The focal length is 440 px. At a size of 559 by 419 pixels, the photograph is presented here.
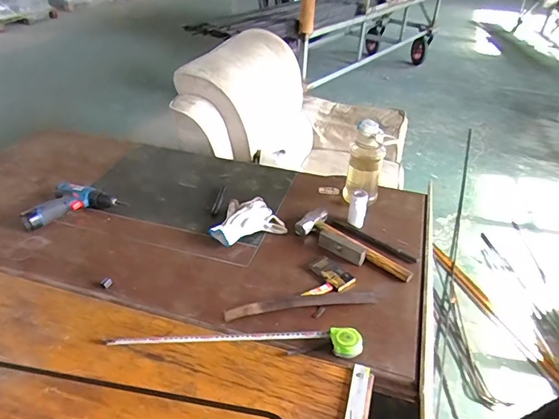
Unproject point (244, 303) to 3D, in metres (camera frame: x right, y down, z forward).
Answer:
(-0.073, 0.200, 0.932)

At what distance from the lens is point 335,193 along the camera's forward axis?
1.297 meters

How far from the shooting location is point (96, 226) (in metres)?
1.116

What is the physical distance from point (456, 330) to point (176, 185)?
1328 mm

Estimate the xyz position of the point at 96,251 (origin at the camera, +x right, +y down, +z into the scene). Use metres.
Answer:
(-0.439, 0.101, 1.047)

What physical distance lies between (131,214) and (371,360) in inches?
28.41

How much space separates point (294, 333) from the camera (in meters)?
0.860

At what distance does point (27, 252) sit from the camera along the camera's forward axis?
1045 mm

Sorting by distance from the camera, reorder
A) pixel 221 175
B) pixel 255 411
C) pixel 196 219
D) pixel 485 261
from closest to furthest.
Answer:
pixel 255 411 → pixel 196 219 → pixel 221 175 → pixel 485 261

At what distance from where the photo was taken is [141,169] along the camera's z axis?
1.356 meters

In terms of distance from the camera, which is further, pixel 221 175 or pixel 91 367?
pixel 221 175

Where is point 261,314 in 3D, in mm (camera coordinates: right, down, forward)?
(-37, 215, 894)

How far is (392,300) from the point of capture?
0.960 metres

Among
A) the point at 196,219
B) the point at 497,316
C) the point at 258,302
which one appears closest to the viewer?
the point at 258,302

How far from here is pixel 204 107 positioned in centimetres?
161.5

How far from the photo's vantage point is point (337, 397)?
769mm

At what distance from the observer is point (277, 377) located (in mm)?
798

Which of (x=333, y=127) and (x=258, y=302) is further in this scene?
(x=333, y=127)

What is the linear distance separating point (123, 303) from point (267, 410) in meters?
0.384

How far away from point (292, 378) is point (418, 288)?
36.6cm

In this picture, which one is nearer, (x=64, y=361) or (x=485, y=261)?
(x=64, y=361)

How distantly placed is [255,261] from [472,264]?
153.7 cm

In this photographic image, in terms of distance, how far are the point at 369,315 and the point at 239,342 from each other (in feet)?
0.914
